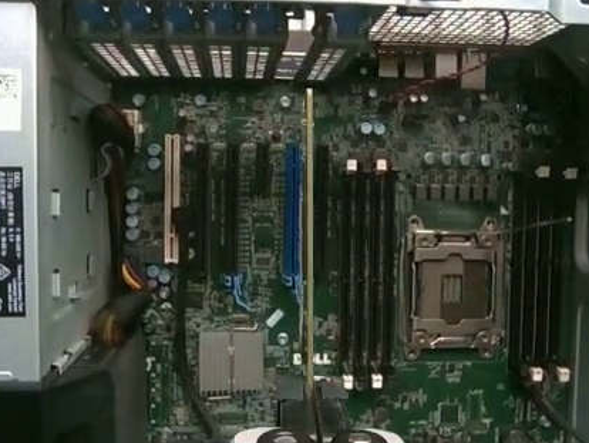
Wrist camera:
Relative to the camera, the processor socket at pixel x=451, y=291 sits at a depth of 0.404 m.
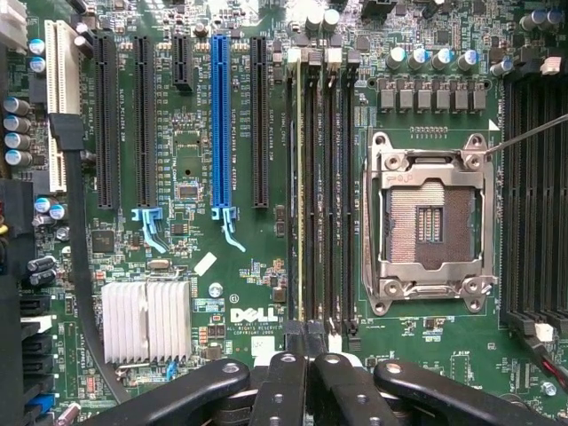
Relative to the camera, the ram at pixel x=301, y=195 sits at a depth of 0.186 m.
